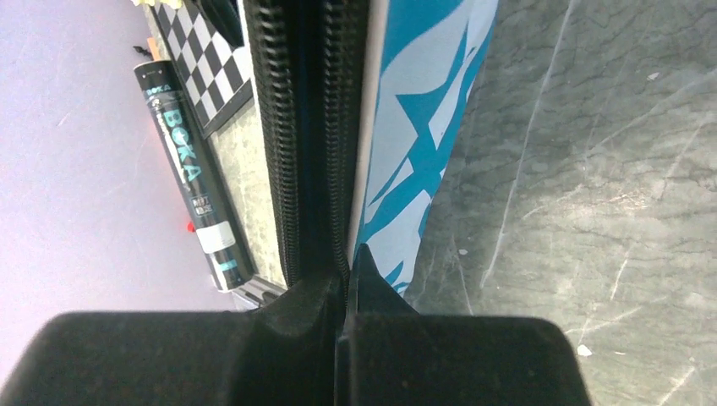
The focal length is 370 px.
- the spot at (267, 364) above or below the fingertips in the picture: Below
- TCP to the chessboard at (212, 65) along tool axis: 0.35 m
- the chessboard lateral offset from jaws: Left: 0.19 m
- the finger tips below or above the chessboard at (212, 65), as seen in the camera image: Below
